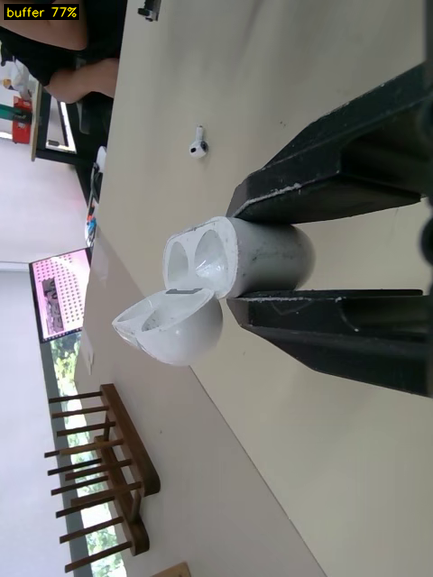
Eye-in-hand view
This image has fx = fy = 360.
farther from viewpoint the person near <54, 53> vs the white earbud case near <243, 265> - the person
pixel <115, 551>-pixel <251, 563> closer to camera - pixel <251, 563>
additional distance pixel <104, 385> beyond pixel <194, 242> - 44.0 cm
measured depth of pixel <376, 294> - 6.5 cm
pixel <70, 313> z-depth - 100.9 cm
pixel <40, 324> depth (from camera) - 99.1 cm
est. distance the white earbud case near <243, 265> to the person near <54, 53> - 107.1 cm
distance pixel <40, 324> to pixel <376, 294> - 106.8 cm
